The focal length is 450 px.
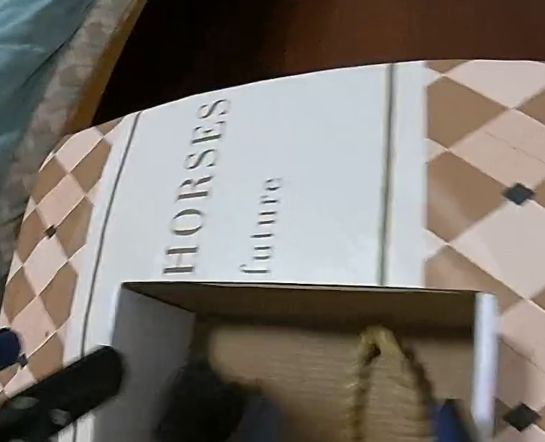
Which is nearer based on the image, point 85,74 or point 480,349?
point 480,349

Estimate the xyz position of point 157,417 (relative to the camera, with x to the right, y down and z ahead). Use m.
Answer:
(-0.069, 0.108, 0.231)

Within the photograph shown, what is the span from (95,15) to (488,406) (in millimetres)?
691

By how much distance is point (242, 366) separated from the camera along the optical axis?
24.8 cm

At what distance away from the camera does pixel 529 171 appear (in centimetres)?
22.1

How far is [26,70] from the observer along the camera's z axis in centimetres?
48.3

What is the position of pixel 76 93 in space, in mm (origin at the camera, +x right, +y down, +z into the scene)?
(-276, -184, 564)

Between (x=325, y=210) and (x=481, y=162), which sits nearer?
(x=481, y=162)

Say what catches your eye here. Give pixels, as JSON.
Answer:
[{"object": "tan bead bracelet", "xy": [383, 420]}]

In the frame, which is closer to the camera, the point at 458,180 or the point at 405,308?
the point at 405,308

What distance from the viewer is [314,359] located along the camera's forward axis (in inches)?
9.08

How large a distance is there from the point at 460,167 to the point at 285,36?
0.92 meters

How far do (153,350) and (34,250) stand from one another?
23.4cm

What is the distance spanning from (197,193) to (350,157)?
112 mm

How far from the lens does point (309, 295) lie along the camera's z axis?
7.55 inches

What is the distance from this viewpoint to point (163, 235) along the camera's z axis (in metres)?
0.32

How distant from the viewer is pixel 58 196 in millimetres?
404

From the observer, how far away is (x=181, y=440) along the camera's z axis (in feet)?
0.67
